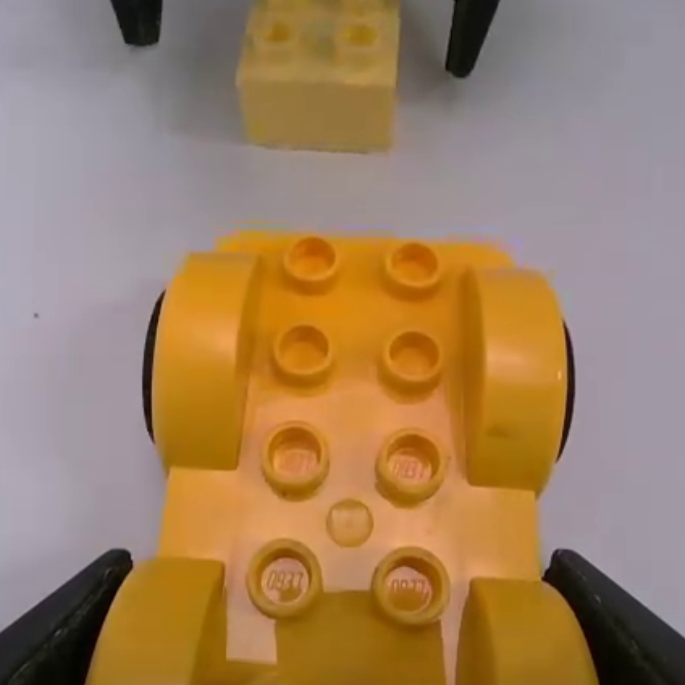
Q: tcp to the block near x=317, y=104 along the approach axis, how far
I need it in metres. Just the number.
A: 0.068
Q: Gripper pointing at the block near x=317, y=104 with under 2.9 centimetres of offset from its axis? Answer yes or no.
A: no
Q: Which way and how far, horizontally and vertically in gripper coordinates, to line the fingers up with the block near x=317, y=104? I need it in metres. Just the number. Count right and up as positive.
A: (-0.003, 0.063)
